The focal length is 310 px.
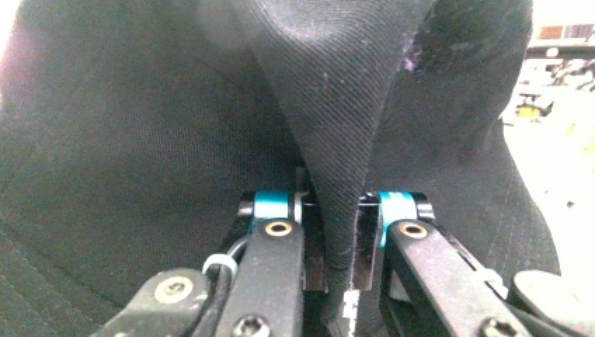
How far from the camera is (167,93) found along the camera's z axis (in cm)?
12.1

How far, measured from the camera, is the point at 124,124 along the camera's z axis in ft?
0.410

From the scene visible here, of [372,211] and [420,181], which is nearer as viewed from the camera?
[372,211]

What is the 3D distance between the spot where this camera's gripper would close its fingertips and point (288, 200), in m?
0.027

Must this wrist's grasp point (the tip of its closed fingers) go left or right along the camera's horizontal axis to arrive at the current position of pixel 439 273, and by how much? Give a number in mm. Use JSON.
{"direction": "right", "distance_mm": 19}

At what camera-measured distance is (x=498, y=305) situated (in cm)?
5.3

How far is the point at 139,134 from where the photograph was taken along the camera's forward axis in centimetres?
12.3

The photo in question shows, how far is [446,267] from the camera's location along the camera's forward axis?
0.063 metres

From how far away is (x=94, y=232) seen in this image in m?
0.130

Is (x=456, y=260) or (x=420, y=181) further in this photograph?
(x=420, y=181)

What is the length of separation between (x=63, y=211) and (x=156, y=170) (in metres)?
0.050

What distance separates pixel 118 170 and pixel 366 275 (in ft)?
0.347

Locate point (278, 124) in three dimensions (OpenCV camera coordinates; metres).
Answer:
(-0.007, -0.017, 0.114)

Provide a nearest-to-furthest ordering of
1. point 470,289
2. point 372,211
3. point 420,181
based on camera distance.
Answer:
point 470,289 < point 372,211 < point 420,181

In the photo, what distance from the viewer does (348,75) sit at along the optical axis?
7.2 centimetres

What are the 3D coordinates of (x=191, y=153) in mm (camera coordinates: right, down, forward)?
(-43, -6, 122)

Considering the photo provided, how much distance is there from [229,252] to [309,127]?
0.118ft

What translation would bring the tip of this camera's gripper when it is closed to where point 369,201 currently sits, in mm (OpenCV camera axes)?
(12, 2, -24)

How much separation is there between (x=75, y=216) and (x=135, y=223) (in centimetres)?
2.9

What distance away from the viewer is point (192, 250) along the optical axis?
0.124m

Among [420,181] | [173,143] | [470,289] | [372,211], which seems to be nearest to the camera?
[470,289]

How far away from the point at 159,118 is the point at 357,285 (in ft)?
0.321

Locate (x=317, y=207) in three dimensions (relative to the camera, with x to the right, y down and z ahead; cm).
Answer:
(0.6, 1.1, 8.8)

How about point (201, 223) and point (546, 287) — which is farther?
point (201, 223)

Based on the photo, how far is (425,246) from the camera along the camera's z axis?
2.75 inches

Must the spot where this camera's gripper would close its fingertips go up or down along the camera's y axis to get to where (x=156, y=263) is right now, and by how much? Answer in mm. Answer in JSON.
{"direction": "down", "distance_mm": 31}

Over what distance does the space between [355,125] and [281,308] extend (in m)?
0.045
